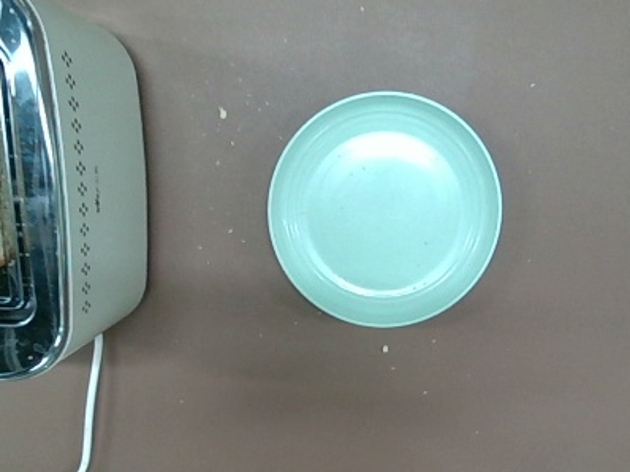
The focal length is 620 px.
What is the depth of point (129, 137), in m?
0.482
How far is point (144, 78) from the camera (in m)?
0.519
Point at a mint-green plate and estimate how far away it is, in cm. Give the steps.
Location: (387, 187)
Edges: (301, 292), (467, 126)
Apparent size = √((467 − 301)² + (292 − 126)²) = 235 px
Actual size ≈ 19.8 cm
Depth = focal length × actual size ÷ apparent size = 620 × 19.8 ÷ 235 = 52.2 cm
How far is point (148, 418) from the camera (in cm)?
60.0
